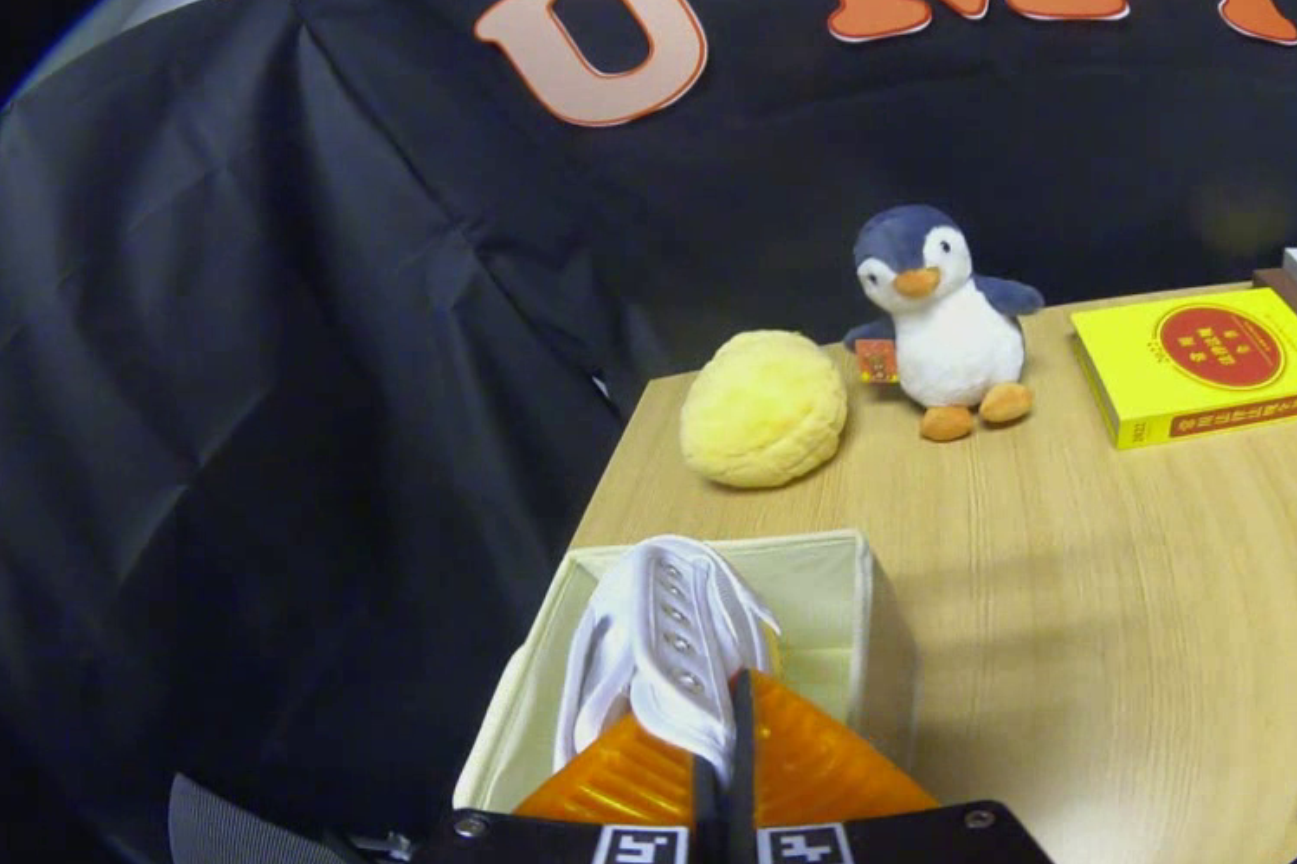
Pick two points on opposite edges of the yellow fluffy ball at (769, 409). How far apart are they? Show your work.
True size: about 14.1 cm
Edges: (683, 409), (845, 409)
Apparent size = 845 - 683 = 162 px
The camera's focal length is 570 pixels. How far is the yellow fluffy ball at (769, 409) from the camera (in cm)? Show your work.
Depth = focal length * true size / apparent size = 570 * 14.1 / 162 = 49.6 cm
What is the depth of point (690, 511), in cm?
55.3
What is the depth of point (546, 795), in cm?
8.1
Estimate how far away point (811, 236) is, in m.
0.707
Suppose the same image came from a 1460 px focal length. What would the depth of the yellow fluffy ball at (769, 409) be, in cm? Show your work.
Depth = focal length * true size / apparent size = 1460 * 14.1 / 162 = 127.1 cm
